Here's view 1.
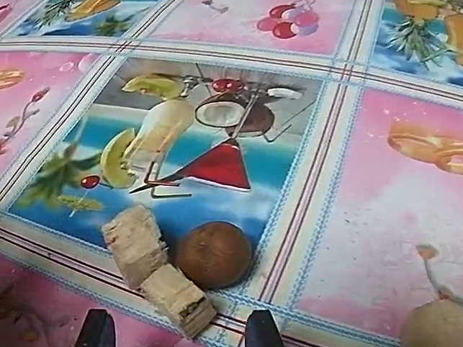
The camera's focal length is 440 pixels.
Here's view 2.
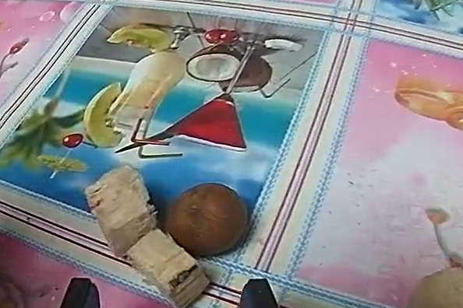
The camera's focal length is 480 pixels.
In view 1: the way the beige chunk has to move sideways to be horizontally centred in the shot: right.
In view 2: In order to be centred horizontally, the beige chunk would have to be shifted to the right.
